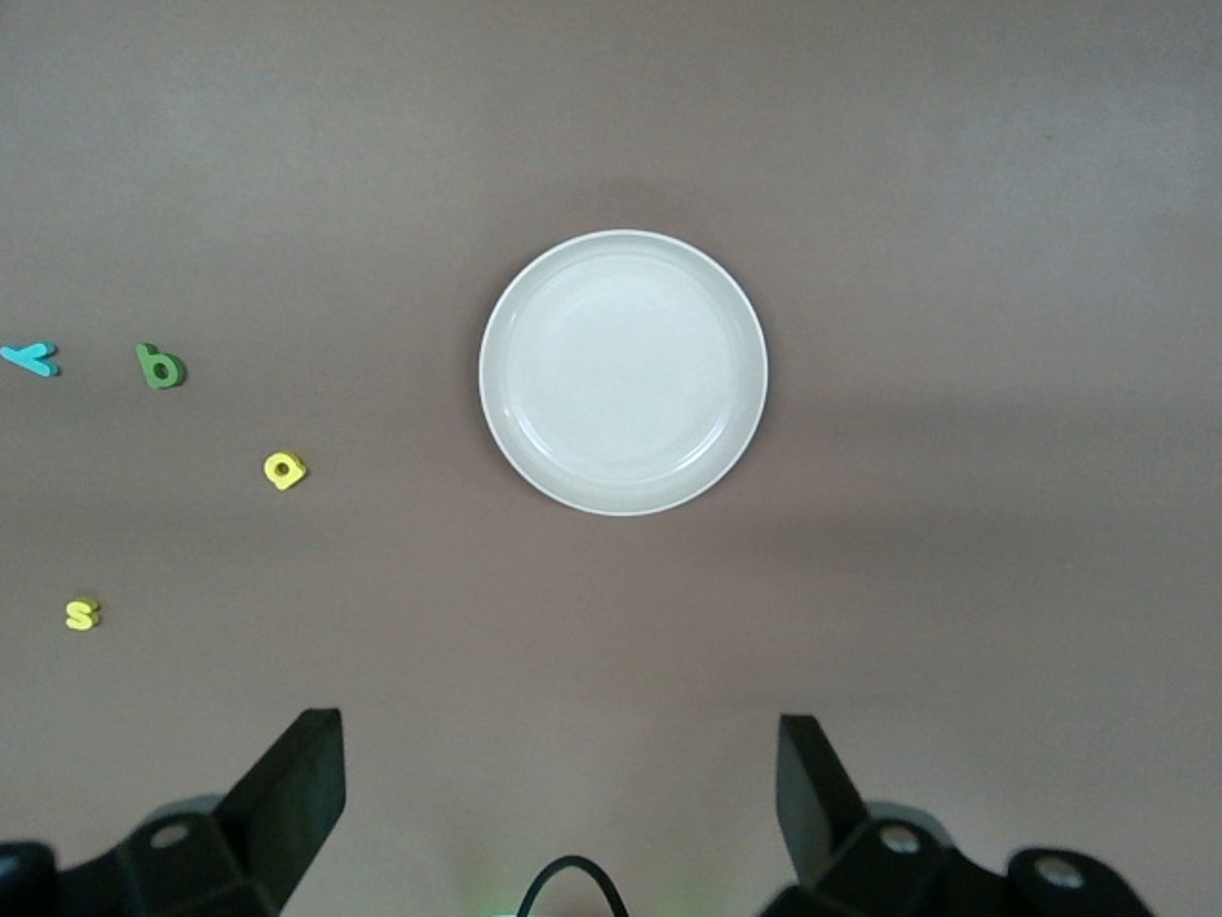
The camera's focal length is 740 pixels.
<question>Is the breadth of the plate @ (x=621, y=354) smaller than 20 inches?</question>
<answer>yep</answer>
